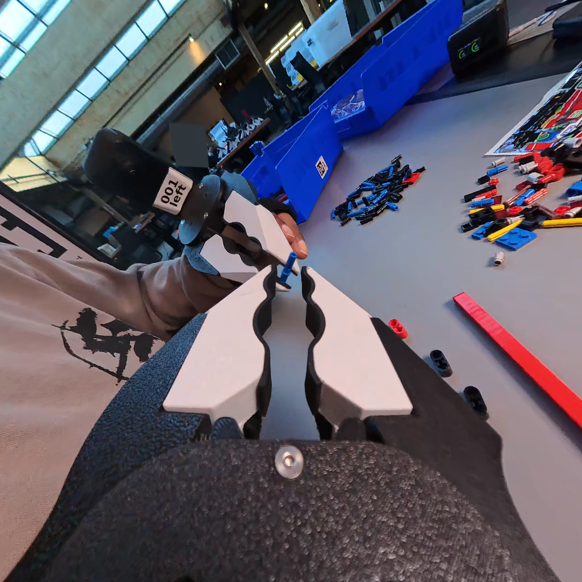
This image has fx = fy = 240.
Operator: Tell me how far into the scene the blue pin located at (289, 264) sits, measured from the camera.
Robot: roughly 6.1 in
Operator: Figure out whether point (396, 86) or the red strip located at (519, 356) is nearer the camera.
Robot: the red strip located at (519, 356)
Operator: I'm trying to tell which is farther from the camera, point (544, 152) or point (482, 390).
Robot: point (544, 152)
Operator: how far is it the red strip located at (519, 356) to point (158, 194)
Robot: roughly 11.3 in
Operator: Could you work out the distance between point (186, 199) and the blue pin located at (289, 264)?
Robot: roughly 6.3 in
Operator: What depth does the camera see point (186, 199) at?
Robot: roughly 9.9 in
